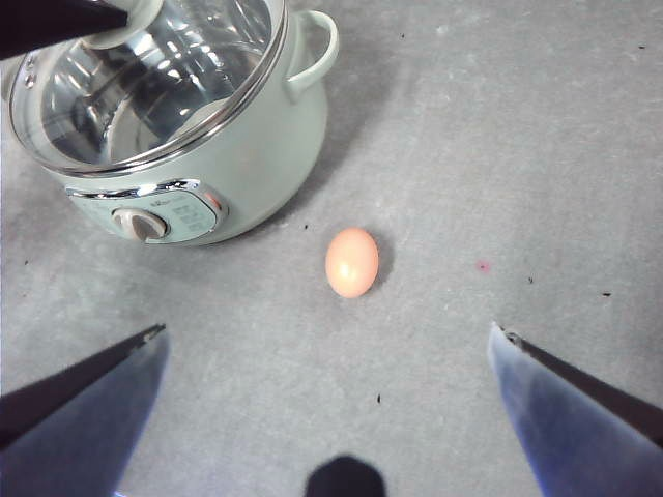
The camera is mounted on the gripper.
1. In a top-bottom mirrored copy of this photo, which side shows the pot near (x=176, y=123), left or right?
left
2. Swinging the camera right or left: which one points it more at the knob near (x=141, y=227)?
left
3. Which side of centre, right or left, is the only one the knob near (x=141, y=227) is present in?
left
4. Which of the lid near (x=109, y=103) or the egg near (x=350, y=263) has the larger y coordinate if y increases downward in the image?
the egg
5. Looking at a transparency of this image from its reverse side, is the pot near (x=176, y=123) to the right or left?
right
